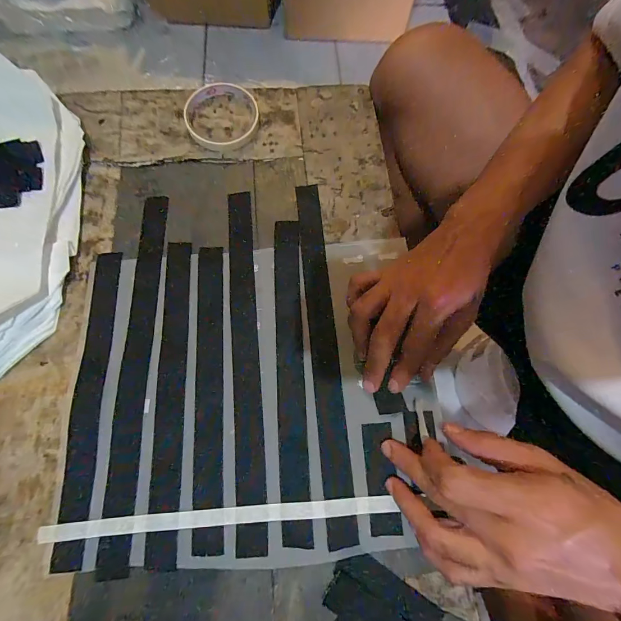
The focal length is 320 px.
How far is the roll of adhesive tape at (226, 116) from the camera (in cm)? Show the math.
Opposite edges: (183, 116), (259, 116)
Real size ≈ 9.0 cm
Apparent size = 259 - 183 = 76 px
Depth = focal length * real size / apparent size = 320 * 9.0 / 76 = 37.9 cm
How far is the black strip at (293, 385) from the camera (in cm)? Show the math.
Opposite edges: (283, 222), (297, 547)
Real size ≈ 30.5 cm
Apparent size = sqrt((297 - 283)^2 + (547 - 222)^2) = 325 px
Depth = focal length * real size / apparent size = 320 * 30.5 / 325 = 30.0 cm
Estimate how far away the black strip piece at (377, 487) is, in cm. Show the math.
Opposite edges: (376, 423), (387, 536)
Real size ≈ 9.5 cm
Apparent size = sqrt((387 - 376)^2 + (536 - 423)^2) = 114 px
Depth = focal length * real size / apparent size = 320 * 9.5 / 114 = 26.7 cm
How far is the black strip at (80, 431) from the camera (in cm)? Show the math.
Opposite edges: (107, 254), (64, 571)
Real size ≈ 29.7 cm
Apparent size = sqrt((107 - 64)^2 + (571 - 254)^2) = 320 px
Depth = focal length * real size / apparent size = 320 * 29.7 / 320 = 29.7 cm
